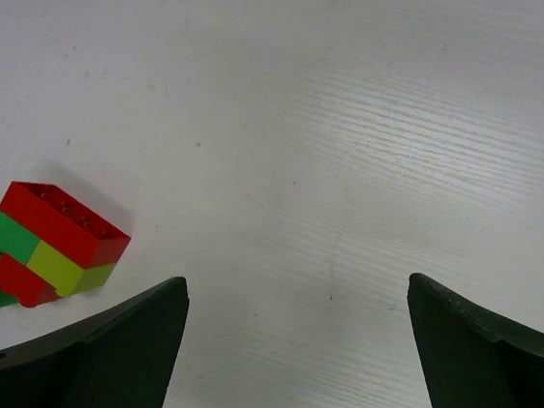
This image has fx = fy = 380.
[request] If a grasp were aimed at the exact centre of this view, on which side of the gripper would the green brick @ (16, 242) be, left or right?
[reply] left
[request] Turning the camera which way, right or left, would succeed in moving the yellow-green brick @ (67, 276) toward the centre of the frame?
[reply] left
